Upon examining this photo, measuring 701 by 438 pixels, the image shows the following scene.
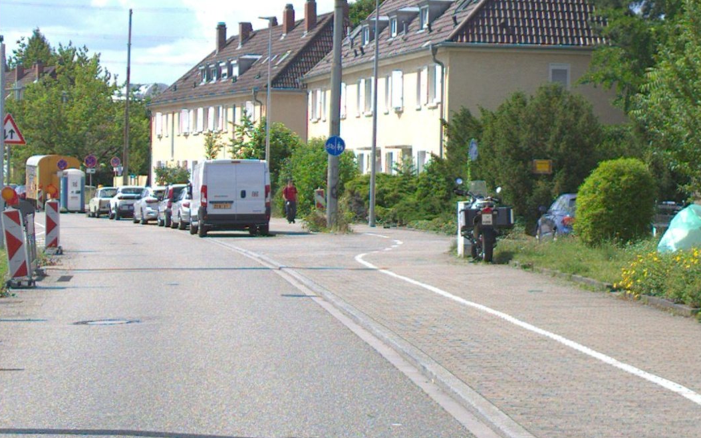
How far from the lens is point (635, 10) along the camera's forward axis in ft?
237

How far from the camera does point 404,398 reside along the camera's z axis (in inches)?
637

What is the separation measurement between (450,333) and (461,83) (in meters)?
55.7

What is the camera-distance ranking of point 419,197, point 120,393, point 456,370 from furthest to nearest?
point 419,197
point 456,370
point 120,393

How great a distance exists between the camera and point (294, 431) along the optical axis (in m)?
13.8

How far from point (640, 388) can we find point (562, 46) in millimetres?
60995

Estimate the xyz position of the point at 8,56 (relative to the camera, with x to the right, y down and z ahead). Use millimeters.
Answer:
(-6283, -2980, 41777)

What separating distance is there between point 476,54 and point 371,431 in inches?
2493

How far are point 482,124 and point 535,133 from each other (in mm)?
5686

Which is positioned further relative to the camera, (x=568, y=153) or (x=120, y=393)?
(x=568, y=153)

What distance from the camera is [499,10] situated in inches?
3051

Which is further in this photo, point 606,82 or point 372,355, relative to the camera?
point 606,82

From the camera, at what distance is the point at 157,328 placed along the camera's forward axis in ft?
75.2

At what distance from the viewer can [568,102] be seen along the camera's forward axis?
6651 cm

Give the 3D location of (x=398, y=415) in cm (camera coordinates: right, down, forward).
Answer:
(31, 128, 1492)

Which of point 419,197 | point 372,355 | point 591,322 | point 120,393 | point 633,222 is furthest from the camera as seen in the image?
point 419,197

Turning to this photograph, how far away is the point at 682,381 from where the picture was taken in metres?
17.5

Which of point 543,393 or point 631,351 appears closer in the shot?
point 543,393

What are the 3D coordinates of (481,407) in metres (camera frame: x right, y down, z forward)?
(0.89, 1.29, 15.66)

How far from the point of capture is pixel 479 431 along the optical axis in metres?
14.1

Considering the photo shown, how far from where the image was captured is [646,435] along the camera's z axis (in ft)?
45.5

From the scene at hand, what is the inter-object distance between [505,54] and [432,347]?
5734 cm

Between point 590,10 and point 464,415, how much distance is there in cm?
6403
